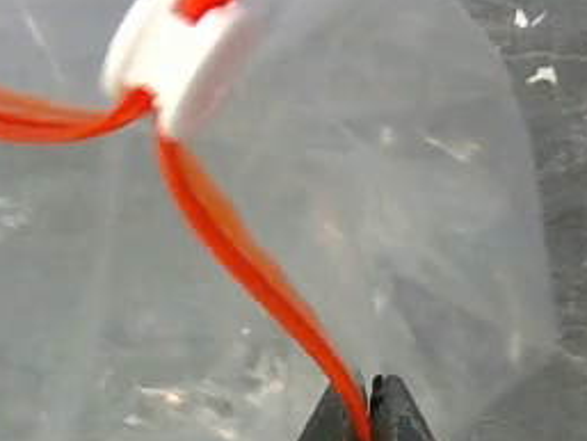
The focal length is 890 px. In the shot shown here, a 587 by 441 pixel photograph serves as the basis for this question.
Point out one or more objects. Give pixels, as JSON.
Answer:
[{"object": "strip", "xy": [247, 257]}]

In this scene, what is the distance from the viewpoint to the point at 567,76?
33.6 cm

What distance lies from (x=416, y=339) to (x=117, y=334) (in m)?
0.128

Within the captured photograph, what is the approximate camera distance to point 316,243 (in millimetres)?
361

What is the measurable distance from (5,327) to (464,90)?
21.9 cm

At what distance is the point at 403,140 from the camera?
1.162ft

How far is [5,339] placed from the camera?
0.393 metres

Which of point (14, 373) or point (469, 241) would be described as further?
point (14, 373)

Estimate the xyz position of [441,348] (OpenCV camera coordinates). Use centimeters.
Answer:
(5.7, 4.9, 33.4)

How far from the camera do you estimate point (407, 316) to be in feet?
1.121

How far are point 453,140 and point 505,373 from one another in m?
0.092

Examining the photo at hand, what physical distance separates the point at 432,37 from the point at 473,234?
0.266 feet

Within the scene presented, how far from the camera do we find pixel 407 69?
35.8cm

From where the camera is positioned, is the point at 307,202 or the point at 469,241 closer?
the point at 469,241

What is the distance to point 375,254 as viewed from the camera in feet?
1.151

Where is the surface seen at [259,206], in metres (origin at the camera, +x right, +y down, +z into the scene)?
(-0.013, -0.005, 0.372)

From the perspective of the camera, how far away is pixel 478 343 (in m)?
0.330
